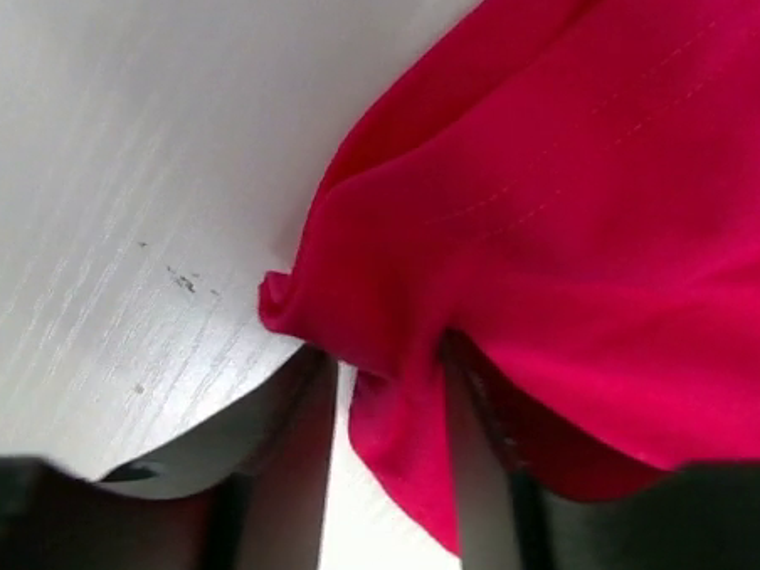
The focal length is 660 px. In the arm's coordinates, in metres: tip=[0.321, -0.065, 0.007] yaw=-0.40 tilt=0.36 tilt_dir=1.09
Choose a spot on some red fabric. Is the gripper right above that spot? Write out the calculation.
Red fabric: at (648, 179)
Going straight down, the gripper lands at: (388, 342)
Gap right in the picture ≈ 0.050 m
Gap up in the picture ≈ 0.041 m
Picture right, in the arm's axes = (cos(yaw), sin(yaw)) = (cos(-0.40), sin(-0.40)) = (0.921, -0.389)
Picture up, in the arm's axes = (-sin(yaw), cos(yaw)) = (0.389, 0.921)
Move = gap right · picture right + gap up · picture up = 0.050 · (0.921, -0.389) + 0.041 · (0.389, 0.921) = (0.062, 0.018) m
Target = tip + move = (0.321, -0.065) + (0.062, 0.018) = (0.383, -0.047) m
Length of the move = √(0.062² + 0.018²) = 0.065 m
Lined up (within 0.02 m)? 0.065 ≥ 0.02, so no
